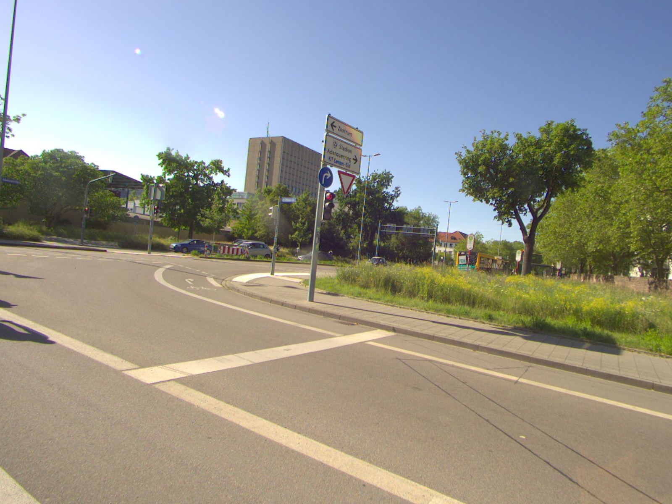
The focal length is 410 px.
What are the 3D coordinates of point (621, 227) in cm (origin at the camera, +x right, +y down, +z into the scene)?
(2462, -208, 3453)

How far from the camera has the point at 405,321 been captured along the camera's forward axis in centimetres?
1039

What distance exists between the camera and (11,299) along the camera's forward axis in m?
8.08

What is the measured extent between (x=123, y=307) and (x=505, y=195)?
21464 mm

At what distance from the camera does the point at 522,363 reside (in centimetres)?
769

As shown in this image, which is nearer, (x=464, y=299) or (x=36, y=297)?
(x=36, y=297)

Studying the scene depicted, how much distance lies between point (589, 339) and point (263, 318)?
26.0ft

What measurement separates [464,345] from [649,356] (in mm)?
4433

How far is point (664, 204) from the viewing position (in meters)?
29.2

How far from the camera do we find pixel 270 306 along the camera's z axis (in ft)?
37.1

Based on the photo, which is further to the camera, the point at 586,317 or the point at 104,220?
the point at 104,220

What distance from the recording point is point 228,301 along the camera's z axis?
11405 mm

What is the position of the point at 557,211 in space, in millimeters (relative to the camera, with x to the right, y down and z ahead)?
(25921, -4515, 47239)

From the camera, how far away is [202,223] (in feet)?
152

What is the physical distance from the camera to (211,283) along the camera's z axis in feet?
50.3

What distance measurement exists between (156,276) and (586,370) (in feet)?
44.5

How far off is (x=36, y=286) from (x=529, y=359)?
1089cm

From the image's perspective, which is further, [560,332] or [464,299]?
[464,299]

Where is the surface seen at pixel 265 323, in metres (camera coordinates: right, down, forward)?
(-1.48, 1.46, 8.83)

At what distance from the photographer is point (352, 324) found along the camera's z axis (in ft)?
33.1

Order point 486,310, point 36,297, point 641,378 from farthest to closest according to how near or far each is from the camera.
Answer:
1. point 486,310
2. point 36,297
3. point 641,378

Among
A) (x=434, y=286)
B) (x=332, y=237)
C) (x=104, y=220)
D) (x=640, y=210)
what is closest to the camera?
(x=434, y=286)

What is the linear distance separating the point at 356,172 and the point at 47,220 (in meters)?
41.9
